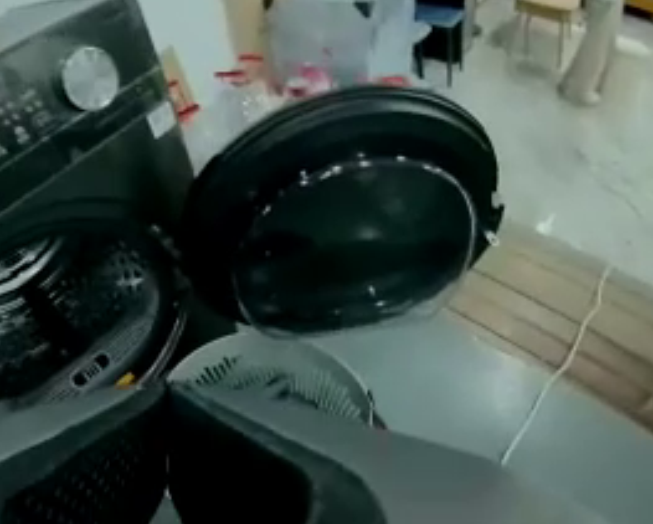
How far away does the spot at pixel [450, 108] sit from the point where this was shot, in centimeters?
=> roughly 43.2cm
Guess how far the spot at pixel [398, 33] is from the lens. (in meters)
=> roughly 1.572m
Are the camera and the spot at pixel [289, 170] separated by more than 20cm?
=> yes
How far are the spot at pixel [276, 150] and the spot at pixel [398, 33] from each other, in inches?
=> roughly 59.9in
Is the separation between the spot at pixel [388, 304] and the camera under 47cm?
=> no
